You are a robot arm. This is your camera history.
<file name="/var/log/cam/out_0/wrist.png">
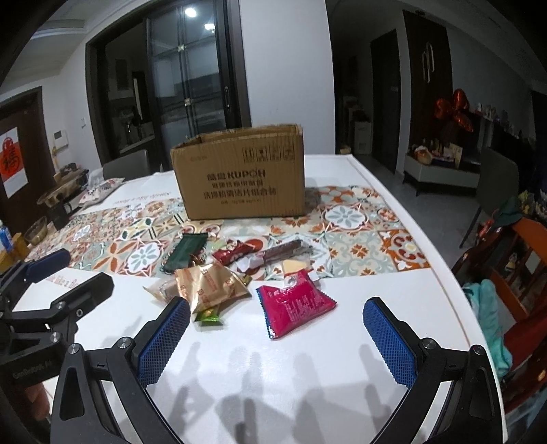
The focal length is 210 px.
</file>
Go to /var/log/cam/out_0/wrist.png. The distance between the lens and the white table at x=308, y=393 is 148 mm.
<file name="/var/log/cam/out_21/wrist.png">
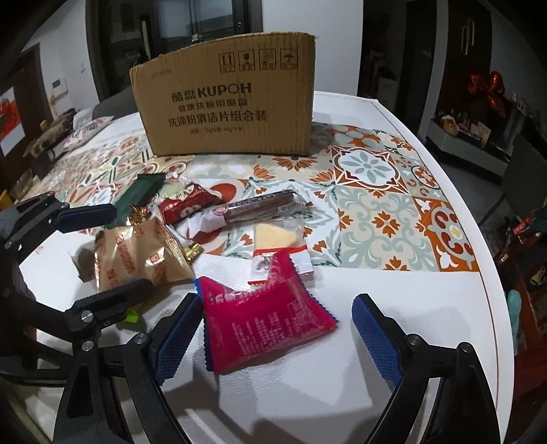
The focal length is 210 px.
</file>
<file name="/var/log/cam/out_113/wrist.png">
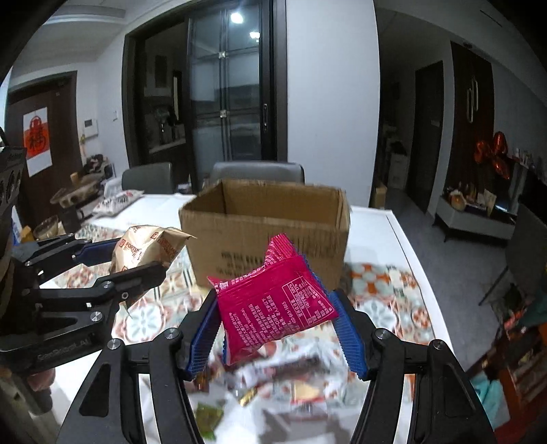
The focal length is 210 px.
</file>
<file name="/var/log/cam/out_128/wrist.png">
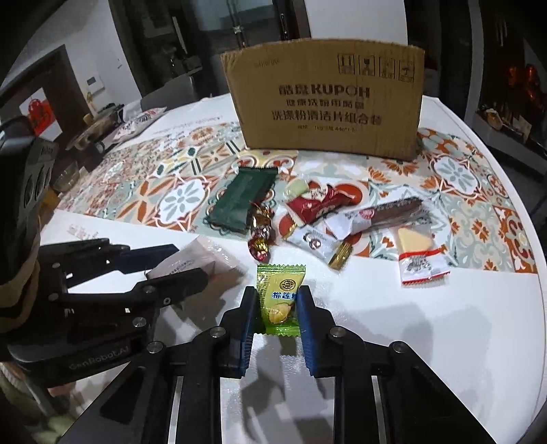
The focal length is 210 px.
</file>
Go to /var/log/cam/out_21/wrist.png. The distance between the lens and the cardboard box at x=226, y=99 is 192 mm.
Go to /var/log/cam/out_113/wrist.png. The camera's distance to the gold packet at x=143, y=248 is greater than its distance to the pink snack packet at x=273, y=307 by 28 mm.
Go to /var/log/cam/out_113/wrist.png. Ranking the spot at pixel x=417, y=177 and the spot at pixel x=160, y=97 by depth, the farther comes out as the spot at pixel x=417, y=177.
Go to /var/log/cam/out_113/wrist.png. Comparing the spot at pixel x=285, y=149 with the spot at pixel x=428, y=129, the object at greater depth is the spot at pixel x=428, y=129.
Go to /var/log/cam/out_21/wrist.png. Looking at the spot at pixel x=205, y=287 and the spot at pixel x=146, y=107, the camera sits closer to the spot at pixel x=205, y=287.
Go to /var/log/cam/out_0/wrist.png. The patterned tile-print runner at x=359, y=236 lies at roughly 322 mm from the camera.
